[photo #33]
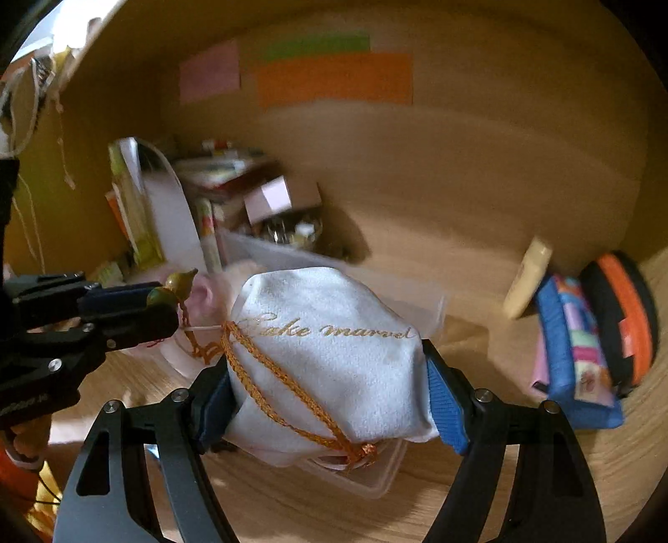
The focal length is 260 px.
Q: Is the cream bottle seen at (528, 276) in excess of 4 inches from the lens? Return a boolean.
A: true
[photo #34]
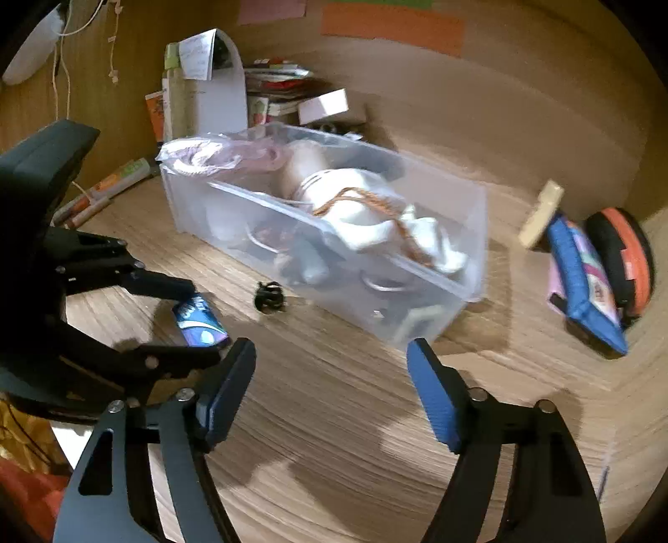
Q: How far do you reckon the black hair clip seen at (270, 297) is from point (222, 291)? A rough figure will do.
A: roughly 2 inches
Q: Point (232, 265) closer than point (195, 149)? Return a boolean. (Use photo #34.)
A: false
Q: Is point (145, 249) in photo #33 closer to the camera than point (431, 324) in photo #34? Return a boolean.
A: false
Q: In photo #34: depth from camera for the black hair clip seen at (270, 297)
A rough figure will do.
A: roughly 7 inches
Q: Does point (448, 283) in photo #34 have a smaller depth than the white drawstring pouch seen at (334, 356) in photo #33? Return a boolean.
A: false
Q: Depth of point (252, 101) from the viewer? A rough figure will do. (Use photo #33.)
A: roughly 11 inches
